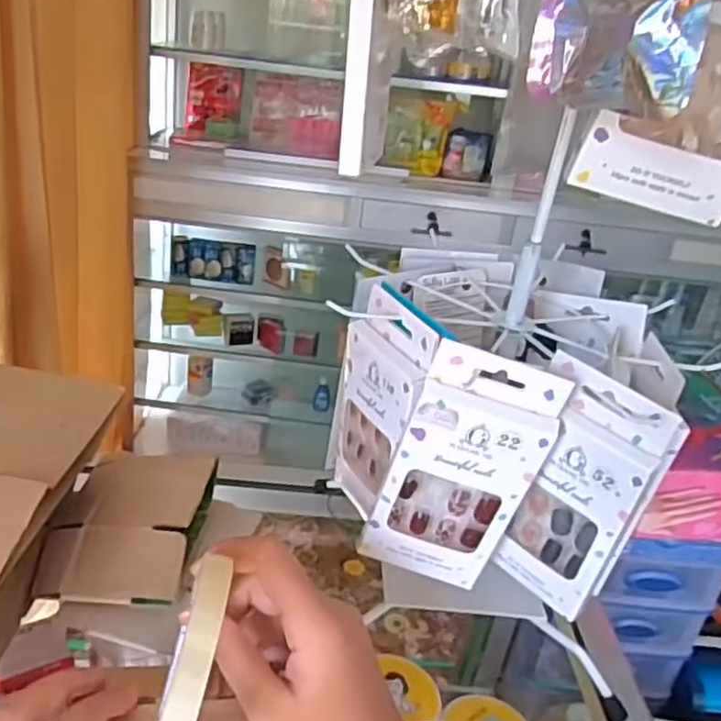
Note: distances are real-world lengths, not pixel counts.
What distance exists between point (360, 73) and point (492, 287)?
0.604 ft

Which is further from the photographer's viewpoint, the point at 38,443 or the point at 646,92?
the point at 38,443

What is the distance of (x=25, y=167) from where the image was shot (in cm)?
112.3

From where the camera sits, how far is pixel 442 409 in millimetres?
360

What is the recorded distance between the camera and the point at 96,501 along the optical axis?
501 millimetres

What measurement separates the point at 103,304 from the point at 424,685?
122.3cm

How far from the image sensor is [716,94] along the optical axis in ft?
1.014

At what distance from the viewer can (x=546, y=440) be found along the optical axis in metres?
0.361

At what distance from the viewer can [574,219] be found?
5.790 feet

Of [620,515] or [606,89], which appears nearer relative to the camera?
[606,89]

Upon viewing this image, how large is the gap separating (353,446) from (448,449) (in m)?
0.096

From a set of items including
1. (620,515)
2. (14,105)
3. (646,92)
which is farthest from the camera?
(14,105)

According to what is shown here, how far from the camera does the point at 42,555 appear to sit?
1.534ft

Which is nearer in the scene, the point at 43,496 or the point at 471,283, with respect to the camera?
the point at 43,496

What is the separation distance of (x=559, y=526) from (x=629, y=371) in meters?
0.107

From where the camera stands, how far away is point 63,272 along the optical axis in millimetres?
1396

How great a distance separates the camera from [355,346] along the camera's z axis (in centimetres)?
42.6

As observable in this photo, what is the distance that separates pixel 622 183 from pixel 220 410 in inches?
71.99

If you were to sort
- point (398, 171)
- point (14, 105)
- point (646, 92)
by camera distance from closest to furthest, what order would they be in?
point (646, 92) → point (14, 105) → point (398, 171)

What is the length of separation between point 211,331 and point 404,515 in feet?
5.451

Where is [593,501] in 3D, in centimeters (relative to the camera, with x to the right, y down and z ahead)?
(11.7, 7.2, 37.7)

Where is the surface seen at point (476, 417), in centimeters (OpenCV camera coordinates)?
(5.6, 2.9, 36.0)

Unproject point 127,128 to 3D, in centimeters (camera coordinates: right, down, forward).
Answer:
(-56.2, -55.5, 167.9)
